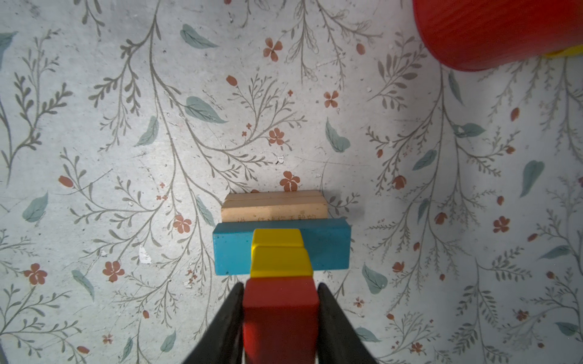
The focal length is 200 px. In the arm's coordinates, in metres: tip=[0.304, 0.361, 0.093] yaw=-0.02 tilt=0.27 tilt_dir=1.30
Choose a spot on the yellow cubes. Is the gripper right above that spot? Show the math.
Yellow cubes: at (279, 253)
Where the gripper would land: (278, 295)
Offset right in the picture ≈ 0.001 m
Offset up in the picture ≈ 0.012 m
Picture right, in the arm's axes = (cos(yaw), sin(yaw)) = (cos(-0.02), sin(-0.02)) = (1.000, -0.020)
Picture up, in the arm's axes = (-sin(yaw), cos(yaw)) = (0.020, 1.000)
Move = offset right × picture right + offset up × picture up = 0.001 × (1.000, -0.020) + 0.012 × (0.020, 1.000) = (0.001, 0.012) m
Target = tip + move = (0.304, 0.361) + (0.001, 0.012) = (0.305, 0.373) m
Length of the move = √(0.001² + 0.012²) = 0.012 m
Lined up (within 0.02 m)? 0.012 < 0.02, so yes
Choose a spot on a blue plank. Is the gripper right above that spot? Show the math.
Blue plank: at (233, 249)
Where the gripper would land: (278, 295)
Offset right in the picture ≈ -0.026 m
Offset up in the picture ≈ -0.001 m
Picture right, in the arm's axes = (cos(yaw), sin(yaw)) = (cos(-0.02), sin(-0.02)) = (1.000, -0.020)
Picture up, in the arm's axes = (-sin(yaw), cos(yaw)) = (0.020, 1.000)
Move = offset right × picture right + offset up × picture up = -0.026 × (1.000, -0.020) + (-0.001) × (0.020, 1.000) = (-0.026, 0.000) m
Target = tip + move = (0.304, 0.361) + (-0.026, 0.000) = (0.278, 0.361) m
Length of the move = √((-0.026)² + 0.000²) = 0.026 m
Lined up (within 0.02 m)? 0.026 ≥ 0.02, so no
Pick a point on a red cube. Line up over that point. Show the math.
Red cube: at (280, 318)
Where the gripper would land: (278, 295)
Offset right in the picture ≈ 0.000 m
Offset up in the picture ≈ 0.005 m, ignoring height (the point only appears below the landing spot because of the viewpoint)
Picture right, in the arm's axes = (cos(yaw), sin(yaw)) = (cos(-0.02), sin(-0.02)) = (1.000, -0.020)
Picture up, in the arm's axes = (-sin(yaw), cos(yaw)) = (0.020, 1.000)
Move = offset right × picture right + offset up × picture up = 0.000 × (1.000, -0.020) + 0.005 × (0.020, 1.000) = (0.000, 0.005) m
Target = tip + move = (0.304, 0.361) + (0.000, 0.005) = (0.304, 0.366) m
Length of the move = √(0.000² + 0.005²) = 0.005 m
Lined up before the move (within 0.02 m)? 0.005 < 0.02, so yes
